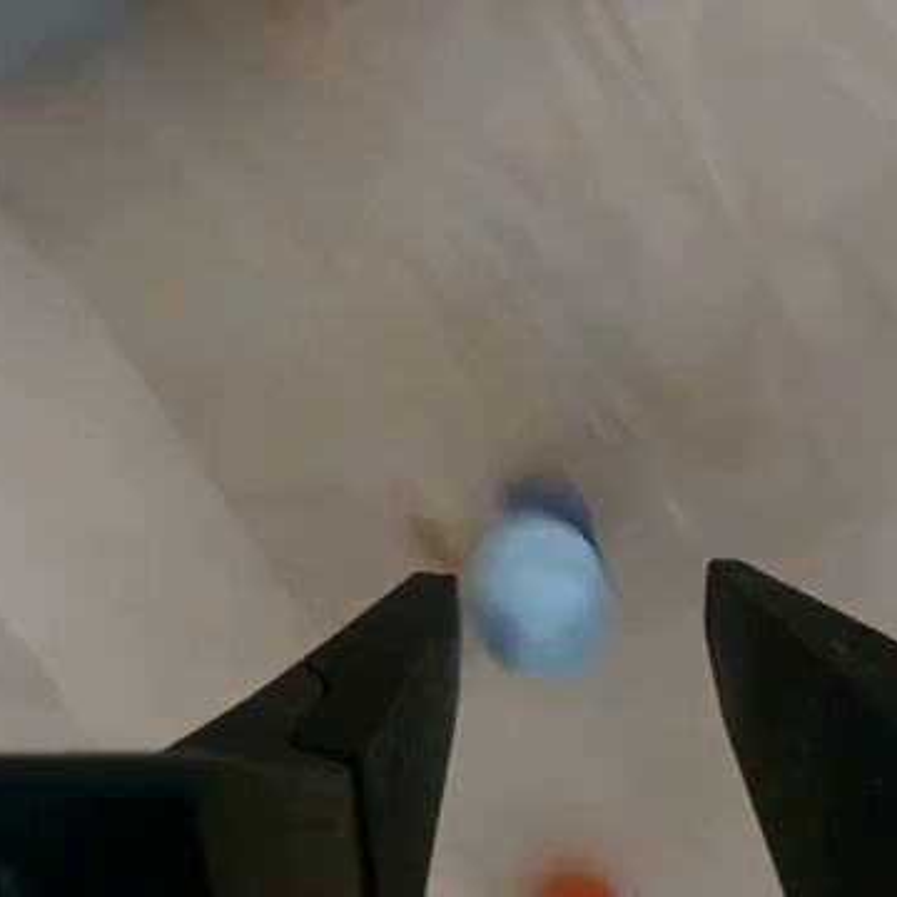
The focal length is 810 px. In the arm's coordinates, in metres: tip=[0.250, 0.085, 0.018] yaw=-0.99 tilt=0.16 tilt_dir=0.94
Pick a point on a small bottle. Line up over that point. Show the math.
Small bottle: pixel (534, 584)
Spot straight below the gripper: (584, 567)
Error right in the image ≈ -0.007 m
Error up in the image ≈ -0.001 m
Image right, in the arm's axes = (cos(yaw), sin(yaw)) = (cos(-0.99), sin(-0.99)) = (0.549, -0.836)
Image up, in the arm's axes = (-sin(yaw), cos(yaw)) = (0.836, 0.549)
Move = error right × image right + error up × image up = -0.007 × (0.549, -0.836) + (-0.001) × (0.836, 0.549) = (-0.005, 0.005) m
New position = tip + move = (0.250, 0.085) + (-0.005, 0.005) = (0.245, 0.090) m
Length of the move = √((-0.005)² + 0.005²) = 0.007 m
Lined up to begin with (within 0.02 m)? 0.007 < 0.02, so yes
